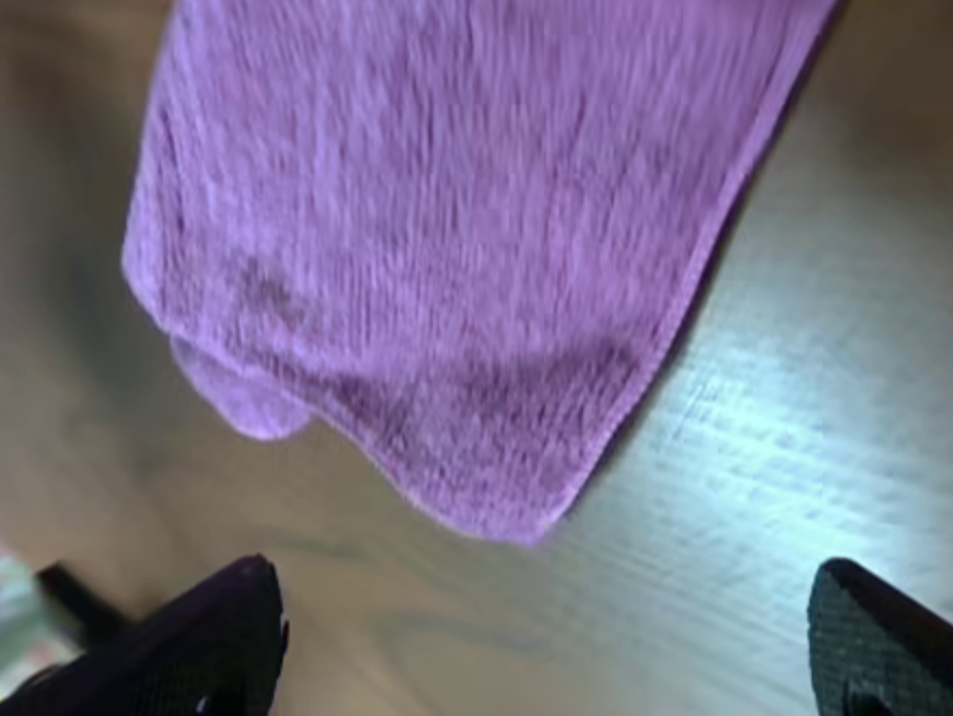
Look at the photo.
[request] Is the cloth near (453, 140) less than 20 cm from the gripper's fingertips?
1) Yes
2) No
[reply] 1)
